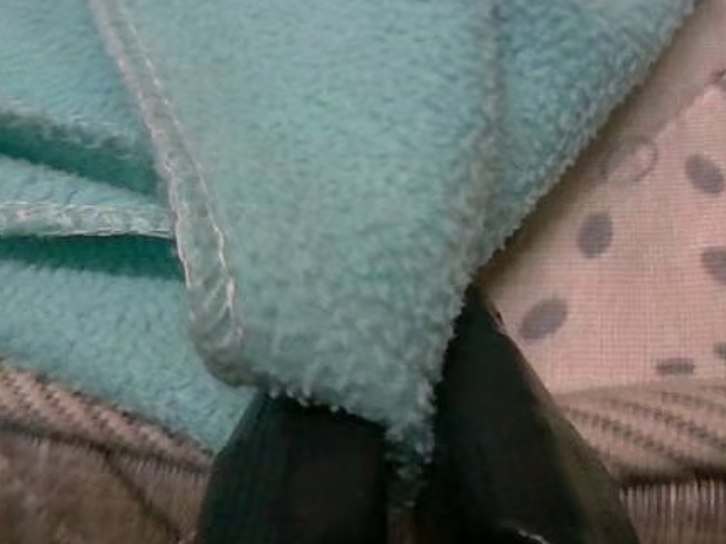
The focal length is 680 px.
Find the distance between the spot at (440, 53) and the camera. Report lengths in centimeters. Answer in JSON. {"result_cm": 8.8}
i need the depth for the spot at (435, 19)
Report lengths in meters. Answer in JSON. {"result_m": 0.090}
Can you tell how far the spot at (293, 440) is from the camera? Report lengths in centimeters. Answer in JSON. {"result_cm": 6.2}
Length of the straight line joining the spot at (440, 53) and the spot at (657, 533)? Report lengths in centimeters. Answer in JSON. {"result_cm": 6.5}
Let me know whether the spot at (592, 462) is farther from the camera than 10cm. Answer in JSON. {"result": false}
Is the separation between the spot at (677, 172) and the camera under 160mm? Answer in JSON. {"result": true}
